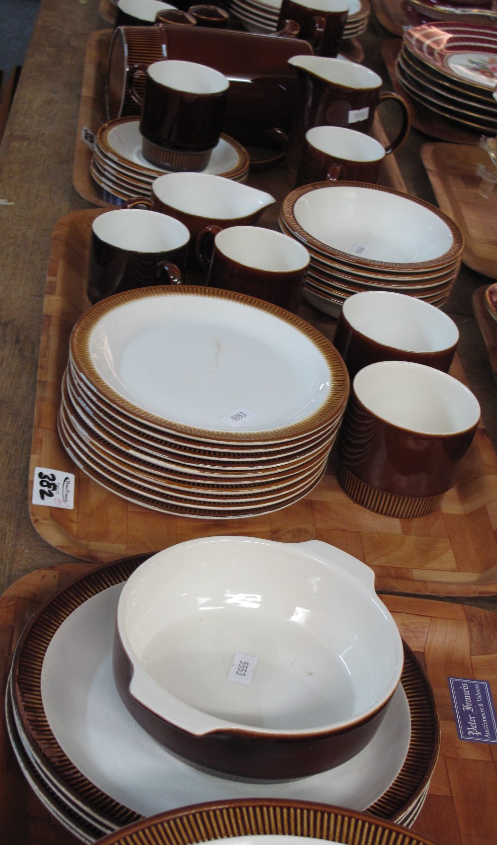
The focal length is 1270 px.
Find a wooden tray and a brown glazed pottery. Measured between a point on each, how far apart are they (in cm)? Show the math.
Wooden tray: at (98, 118), depth ≈ 168.9 cm
Brown glazed pottery: at (220, 53), depth ≈ 156.9 cm
Gap in the image plane ≈ 17.3 cm
Depth gap = 168.9 - 156.9 = 12.0 cm
Distance = √(gap in the image plane² + depth gap²) = √(17.3² + 12.0²) = 21.1 cm
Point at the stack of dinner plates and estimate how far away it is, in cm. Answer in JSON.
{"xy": [200, 402], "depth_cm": 108.1}
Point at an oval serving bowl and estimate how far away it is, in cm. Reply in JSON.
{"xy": [256, 656], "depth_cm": 92.0}
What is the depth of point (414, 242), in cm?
144.6
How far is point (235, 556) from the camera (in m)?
0.93
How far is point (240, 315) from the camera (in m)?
1.20
